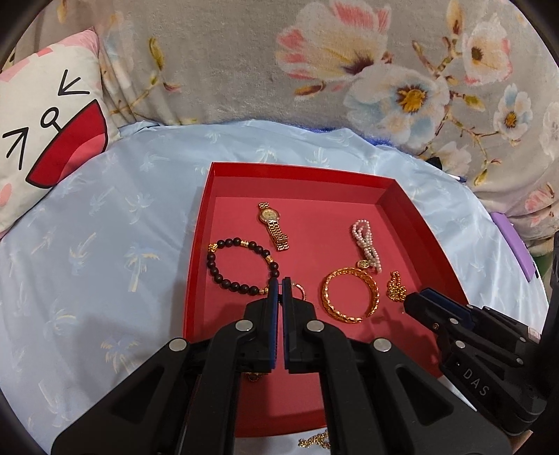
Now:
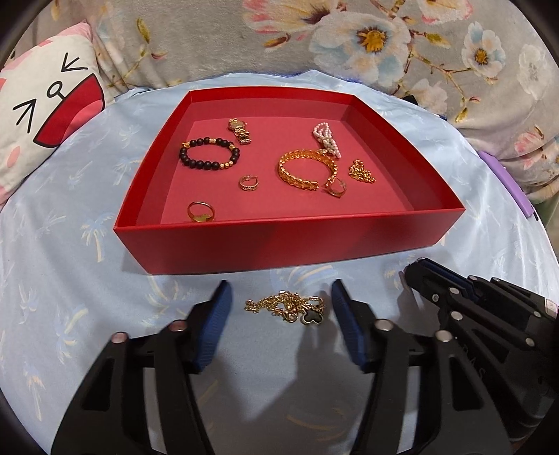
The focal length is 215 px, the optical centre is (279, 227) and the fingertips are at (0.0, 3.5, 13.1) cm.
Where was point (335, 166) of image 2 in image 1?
[375, 285]
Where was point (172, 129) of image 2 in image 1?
[202, 228]
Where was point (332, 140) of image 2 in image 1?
[373, 249]
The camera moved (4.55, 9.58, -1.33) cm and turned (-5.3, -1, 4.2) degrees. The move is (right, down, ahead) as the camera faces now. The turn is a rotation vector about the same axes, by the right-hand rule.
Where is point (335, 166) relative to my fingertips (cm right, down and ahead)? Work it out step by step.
In image 1: (375, 285)
Lens distortion: too large to triangulate
Estimated depth ≈ 20.2 cm
Right of the camera ≈ 5.5 cm
Down from the camera ≈ -6.0 cm
From the fingertips = (right, down, depth) - fingertips = (5.5, -6.0, 20.2) - (0.0, 3.5, 13.1) = (5.5, -9.5, 7.1) cm
Between the fingers? no
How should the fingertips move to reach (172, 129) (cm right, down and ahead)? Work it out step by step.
In image 1: (202, 228)
Lens distortion: too large to triangulate
Estimated depth ≈ 17.6 cm
Right of the camera ≈ -10.5 cm
Down from the camera ≈ -9.5 cm
From the fingertips = (right, down, depth) - fingertips = (-10.5, -9.5, 17.6) - (0.0, 3.5, 13.1) = (-10.5, -13.0, 4.5) cm
Between the fingers? no
